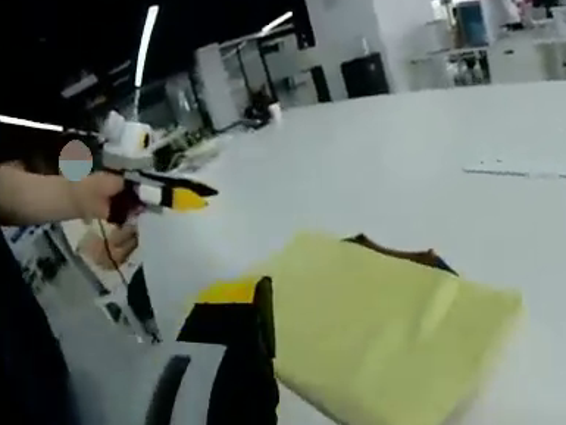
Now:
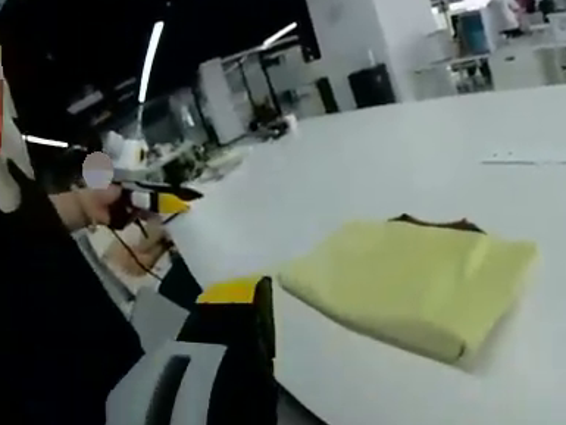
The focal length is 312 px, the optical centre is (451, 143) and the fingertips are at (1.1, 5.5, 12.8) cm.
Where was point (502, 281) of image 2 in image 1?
[470, 346]
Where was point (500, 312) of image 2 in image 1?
[461, 396]
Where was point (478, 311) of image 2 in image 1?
[432, 392]
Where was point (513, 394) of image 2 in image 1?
out of view
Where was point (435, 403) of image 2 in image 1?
out of view
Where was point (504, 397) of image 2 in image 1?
out of view
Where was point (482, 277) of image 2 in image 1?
[446, 333]
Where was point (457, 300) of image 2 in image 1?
[407, 368]
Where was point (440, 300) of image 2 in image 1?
[383, 365]
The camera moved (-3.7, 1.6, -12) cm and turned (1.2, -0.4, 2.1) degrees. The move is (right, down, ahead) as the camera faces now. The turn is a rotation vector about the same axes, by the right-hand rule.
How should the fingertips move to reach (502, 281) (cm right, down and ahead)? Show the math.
Match in image 1: (470, 346)
Lens distortion: too large to triangulate
Estimated depth ≈ 34.6 cm
Right of the camera ≈ 6.1 cm
Down from the camera ≈ 16.6 cm
Offset = (right, down, depth) - fingertips = (6.1, 16.6, 34.6) - (1.1, 5.5, 12.8) = (5.0, 11.1, 21.8) cm
If I closed now, would that point be between the fingertips? no
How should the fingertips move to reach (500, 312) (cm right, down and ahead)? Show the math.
Match in image 1: (461, 396)
Lens distortion: too large to triangulate
Estimated depth ≈ 30.4 cm
Right of the camera ≈ 5.4 cm
Down from the camera ≈ 18.6 cm
Offset = (right, down, depth) - fingertips = (5.4, 18.6, 30.4) - (1.1, 5.5, 12.8) = (4.3, 13.1, 17.6) cm
If I closed now, would that point be between the fingertips? no
